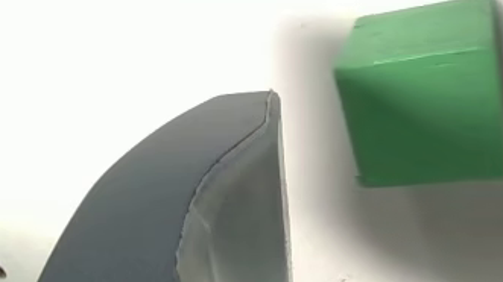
From where the picture was taken, the green cube is about 149 millimetres away.
The green cube is roughly 40 millimetres across.
